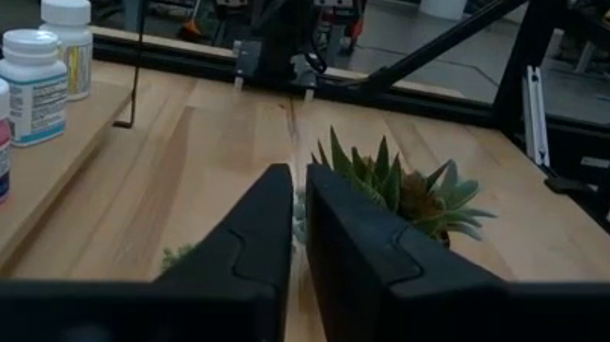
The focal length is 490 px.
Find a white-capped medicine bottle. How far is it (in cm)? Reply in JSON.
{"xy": [31, 65], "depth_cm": 36.9}
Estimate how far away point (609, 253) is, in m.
0.480
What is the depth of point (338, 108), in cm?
73.3
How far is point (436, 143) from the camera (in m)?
0.672
